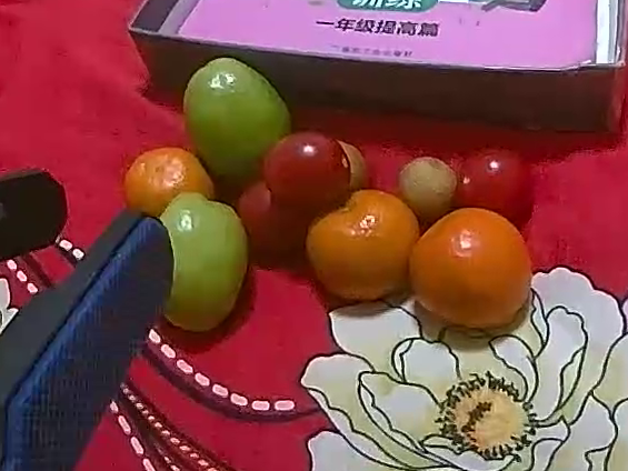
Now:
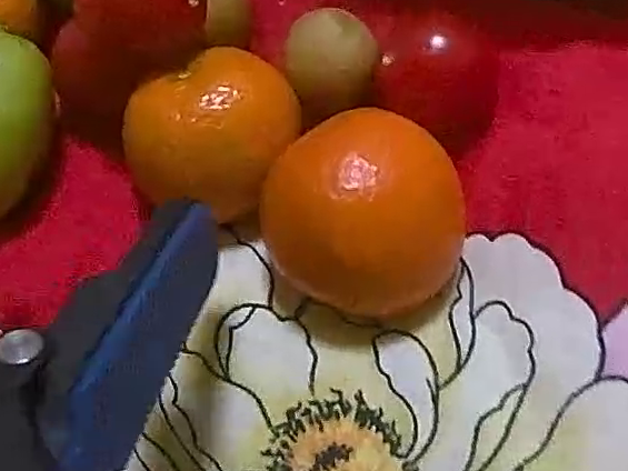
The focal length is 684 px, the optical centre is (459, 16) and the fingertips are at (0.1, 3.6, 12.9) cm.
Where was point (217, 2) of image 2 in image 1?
[348, 165]
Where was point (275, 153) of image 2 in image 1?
[411, 246]
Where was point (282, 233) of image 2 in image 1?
[431, 285]
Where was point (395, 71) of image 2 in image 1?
[472, 187]
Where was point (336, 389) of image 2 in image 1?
[473, 373]
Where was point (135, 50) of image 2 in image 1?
[311, 200]
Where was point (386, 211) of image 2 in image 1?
[489, 260]
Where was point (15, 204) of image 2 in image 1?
[229, 312]
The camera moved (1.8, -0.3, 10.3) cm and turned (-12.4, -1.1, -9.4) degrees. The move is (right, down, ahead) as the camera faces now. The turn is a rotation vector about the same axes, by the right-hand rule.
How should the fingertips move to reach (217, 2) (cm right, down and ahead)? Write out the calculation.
Same point in image 1: (348, 165)
Lens distortion: small
Without the rotation = (348, 165) rotated by (12.4, 1.1, 9.4) degrees = (353, -3)
Parallax in x = 353 − 217 = 136 px
Pixels from centre = 353 − 459 = -106 px
Depth = (focal length × move right − pixels from centre × move ahead) ÷ parallax = (684 × 1.8 − (-106) × 10.3) ÷ 136 = (1231.2 − (-1091.8)) ÷ 136 = 2323 ÷ 136 = 17.1 cm
Right of the camera ≈ -6.3 cm
Down from the camera ≈ -0.4 cm
From the fingertips = (right, down, depth) − fingertips = (-6.3, -0.4, 17.1) − (0.1, 3.6, 12.9) = (-6.4, -4.0, 4.2) cm
Would closing now pinch that exact spot? no
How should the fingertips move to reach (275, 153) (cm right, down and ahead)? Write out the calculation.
Same point in image 1: (411, 246)
Lens distortion: small
Without the rotation = (411, 246) rotated by (12.4, 1.1, 9.4) degrees = (403, 81)
Parallax in x = 403 − 275 = 128 px
Pixels from centre = 403 − 459 = -56 px
Depth = (focal length × move right − pixels from centre × move ahead) ÷ parallax = (684 × 1.8 − (-56) × 10.3) ÷ 128 = (1231.2 − (-576.8)) ÷ 128 = 1808 ÷ 128 = 14.1 cm
Right of the camera ≈ -4.0 cm
Down from the camera ≈ 2.9 cm
From the fingertips = (right, down, depth) − fingertips = (-4.0, 2.9, 14.1) − (0.1, 3.6, 12.9) = (-4.1, -0.7, 1.2) cm
Would closing now pinch that exact spot? maybe
